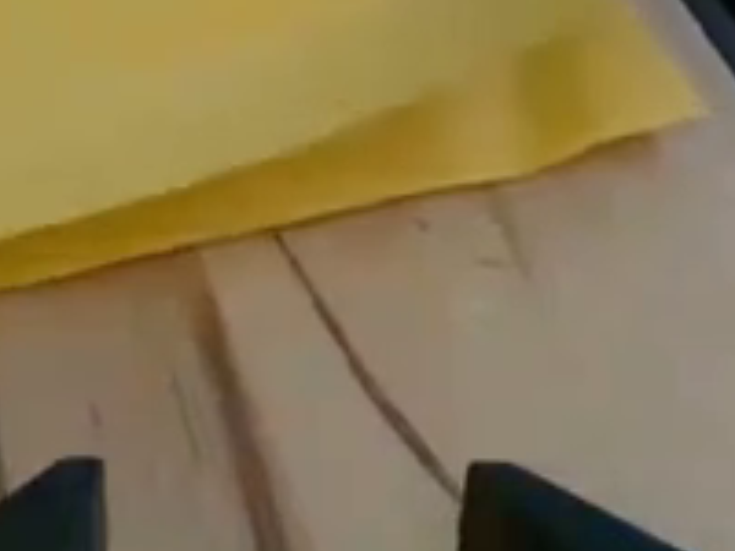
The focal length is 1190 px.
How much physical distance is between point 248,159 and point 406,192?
0.03 metres

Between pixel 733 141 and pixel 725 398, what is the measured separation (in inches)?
2.11

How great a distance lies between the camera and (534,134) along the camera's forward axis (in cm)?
20.3

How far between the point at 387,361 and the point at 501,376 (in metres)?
0.02

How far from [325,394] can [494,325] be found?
0.03 meters

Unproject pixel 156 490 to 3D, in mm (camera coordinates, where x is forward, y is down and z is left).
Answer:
(150, 28, 27)

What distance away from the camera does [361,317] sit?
0.17m

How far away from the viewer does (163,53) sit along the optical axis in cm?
19.0

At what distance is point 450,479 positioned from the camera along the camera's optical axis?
6.46 inches

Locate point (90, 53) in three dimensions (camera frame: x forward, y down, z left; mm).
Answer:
(187, -35, 45)

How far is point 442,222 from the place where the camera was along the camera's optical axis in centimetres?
18.9

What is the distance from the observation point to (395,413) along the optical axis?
16.7cm

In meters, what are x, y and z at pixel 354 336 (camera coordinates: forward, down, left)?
(0.173, 0.009, 0.002)

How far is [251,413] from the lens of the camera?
0.526 feet

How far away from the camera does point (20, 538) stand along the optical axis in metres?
0.08

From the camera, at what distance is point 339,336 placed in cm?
17.2
